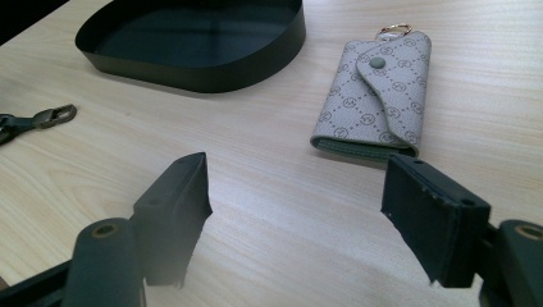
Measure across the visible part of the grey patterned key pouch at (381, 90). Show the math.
True size: about 5.9 cm
Opposite edges: (333, 83), (424, 97)
Size in pixels = sqrt((424 - 333)^2 + (97 - 83)^2) = 92 px
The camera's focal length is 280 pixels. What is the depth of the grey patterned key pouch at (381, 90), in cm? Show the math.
Distance from the camera = focal length * true size / size in pixels = 280 * 5.9 / 92 = 18.0 cm
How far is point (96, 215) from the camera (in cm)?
20.1
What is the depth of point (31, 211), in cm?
21.8
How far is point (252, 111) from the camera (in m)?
0.230
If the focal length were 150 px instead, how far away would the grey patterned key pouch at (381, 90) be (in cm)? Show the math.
Distance from the camera = focal length * true size / size in pixels = 150 * 5.9 / 92 = 9.6 cm
